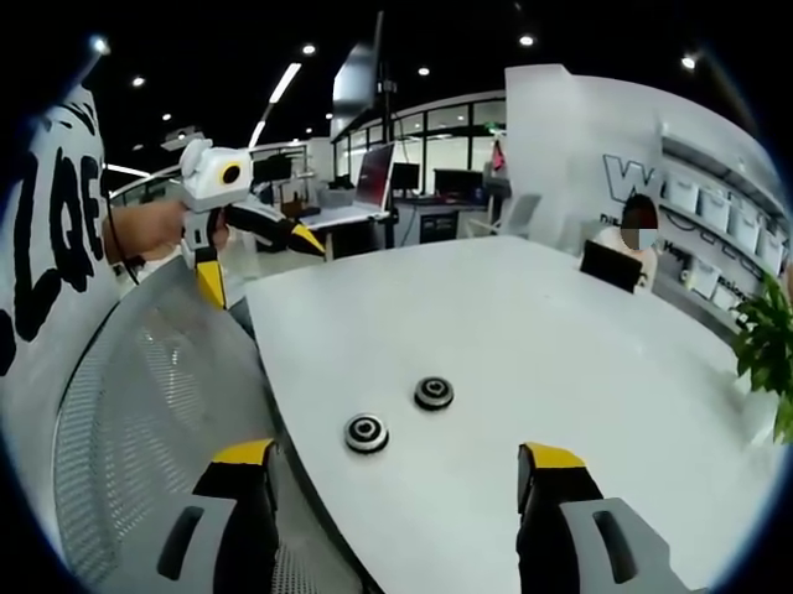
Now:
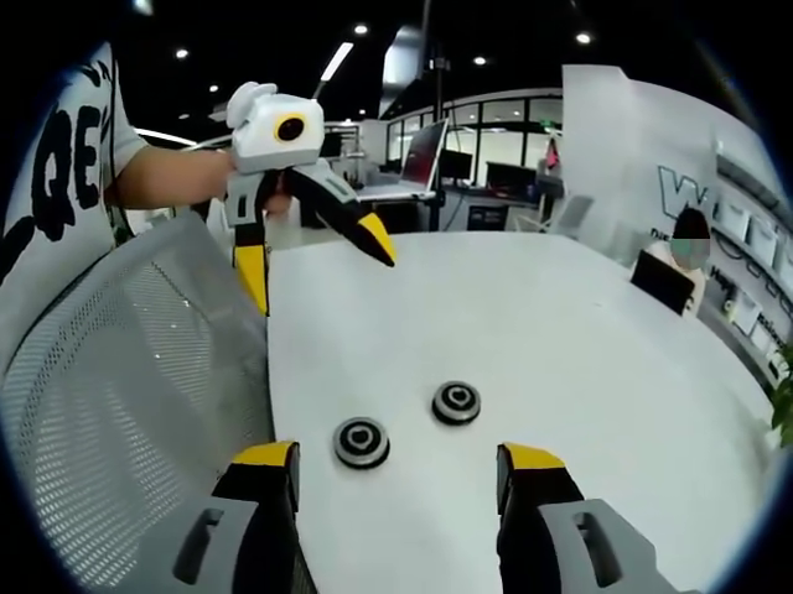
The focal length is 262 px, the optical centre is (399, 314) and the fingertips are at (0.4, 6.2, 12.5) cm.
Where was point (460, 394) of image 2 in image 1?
[435, 385]
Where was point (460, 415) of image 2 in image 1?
[438, 401]
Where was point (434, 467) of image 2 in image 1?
[425, 444]
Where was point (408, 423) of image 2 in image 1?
[398, 414]
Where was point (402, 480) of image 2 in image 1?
[403, 461]
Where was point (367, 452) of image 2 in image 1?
[371, 439]
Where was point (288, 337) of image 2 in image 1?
[279, 355]
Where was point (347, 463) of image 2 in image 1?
[356, 449]
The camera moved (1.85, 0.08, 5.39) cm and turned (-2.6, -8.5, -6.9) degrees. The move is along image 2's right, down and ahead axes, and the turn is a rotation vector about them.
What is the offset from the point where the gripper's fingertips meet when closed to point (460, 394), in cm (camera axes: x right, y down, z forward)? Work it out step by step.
In image 1: (435, 385)
Lens distortion: too large to triangulate
Estimated depth ≈ 22.1 cm
Right of the camera ≈ 5.4 cm
Down from the camera ≈ 7.1 cm
Offset = (right, down, depth) - fingertips = (5.4, 7.1, 22.1) - (0.4, 6.2, 12.5) = (5.0, 0.9, 9.6) cm
Between the fingers? no
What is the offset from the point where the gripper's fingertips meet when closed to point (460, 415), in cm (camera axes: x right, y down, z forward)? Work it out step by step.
In image 1: (438, 401)
Lens distortion: too large to triangulate
Estimated depth ≈ 20.4 cm
Right of the camera ≈ 5.1 cm
Down from the camera ≈ 8.5 cm
Offset = (right, down, depth) - fingertips = (5.1, 8.5, 20.4) - (0.4, 6.2, 12.5) = (4.7, 2.3, 7.9) cm
Between the fingers? no
